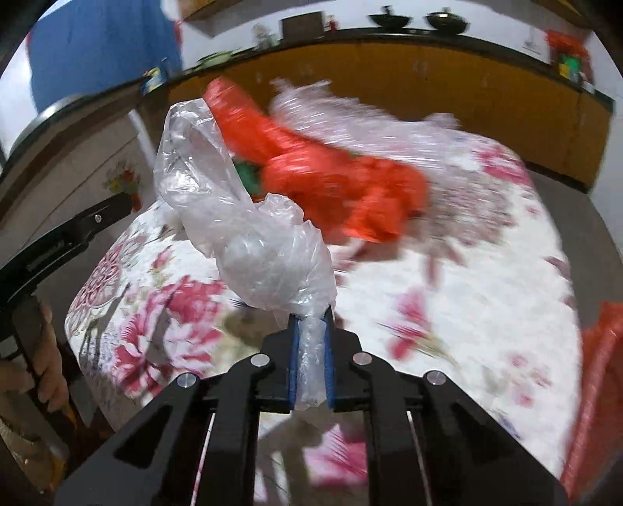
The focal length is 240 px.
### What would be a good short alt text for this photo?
A gripper holds up a clear bag in a kitchen.

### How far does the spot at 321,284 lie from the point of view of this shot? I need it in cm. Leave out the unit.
11.0

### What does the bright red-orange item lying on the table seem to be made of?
Thin plastic

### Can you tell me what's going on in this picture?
A black gripper is holding a crumpled translucent plastic bag over a table with a floral cloth, with more plastic bags on the table and a kitchen counter behind.

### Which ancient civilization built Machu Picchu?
The Inca

